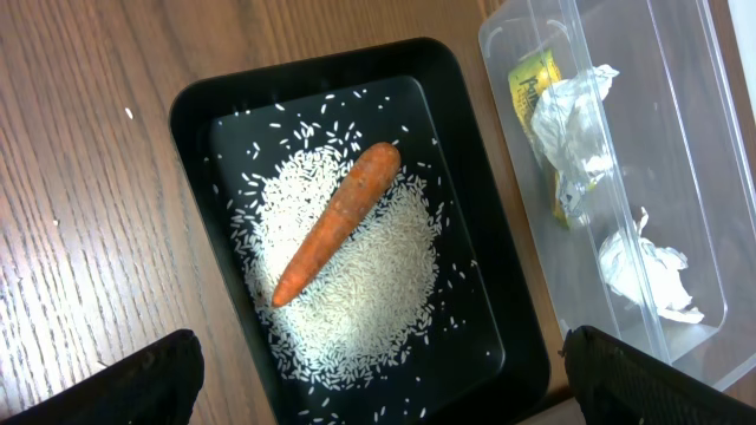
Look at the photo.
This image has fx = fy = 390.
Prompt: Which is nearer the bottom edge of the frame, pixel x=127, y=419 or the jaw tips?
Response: pixel x=127, y=419

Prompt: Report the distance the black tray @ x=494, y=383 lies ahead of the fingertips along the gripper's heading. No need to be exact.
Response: 142 millimeters

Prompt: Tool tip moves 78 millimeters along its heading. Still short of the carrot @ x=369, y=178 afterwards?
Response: yes

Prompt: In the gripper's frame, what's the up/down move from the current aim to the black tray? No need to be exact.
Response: 181 millimeters down

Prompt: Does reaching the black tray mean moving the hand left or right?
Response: right

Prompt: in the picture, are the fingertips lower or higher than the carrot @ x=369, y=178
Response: lower

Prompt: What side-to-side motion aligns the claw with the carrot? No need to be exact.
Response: 7 millimeters left

